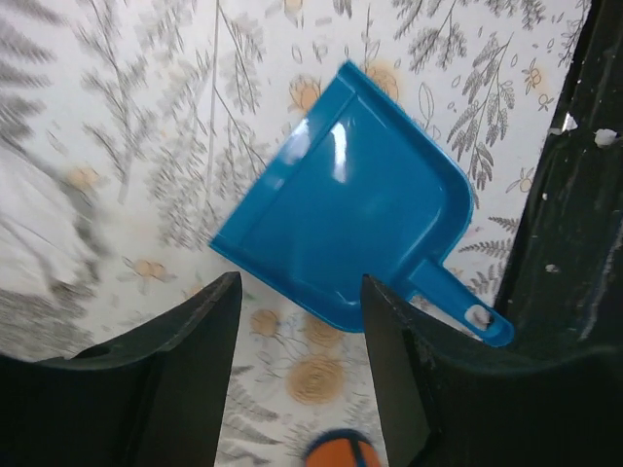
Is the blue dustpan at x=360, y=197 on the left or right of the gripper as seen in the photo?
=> Looks like right.
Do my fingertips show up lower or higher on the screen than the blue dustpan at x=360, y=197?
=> In the 2D image, the fingertips appear lower than the blue dustpan at x=360, y=197.
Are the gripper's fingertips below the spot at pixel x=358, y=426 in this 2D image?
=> No.
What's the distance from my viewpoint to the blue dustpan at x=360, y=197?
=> About 22.8 cm from the camera.
